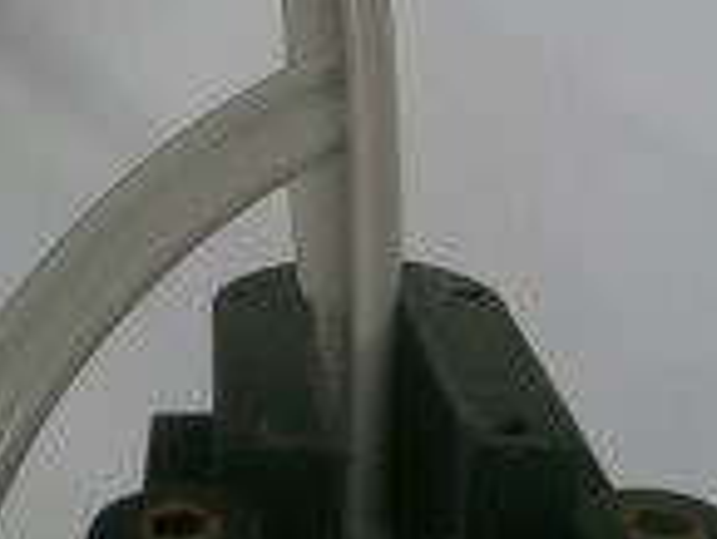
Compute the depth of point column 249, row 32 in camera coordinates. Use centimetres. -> Point column 249, row 32 sits about 28.9 cm away.
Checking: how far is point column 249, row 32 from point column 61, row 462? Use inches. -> Somewhere around 4.9 in.
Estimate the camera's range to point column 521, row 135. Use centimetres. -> Around 27.6 cm.
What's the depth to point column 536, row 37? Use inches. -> I'd estimate 11.3 in.
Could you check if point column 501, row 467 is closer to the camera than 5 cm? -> no
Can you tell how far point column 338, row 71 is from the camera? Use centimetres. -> 9.3 cm, roughly.
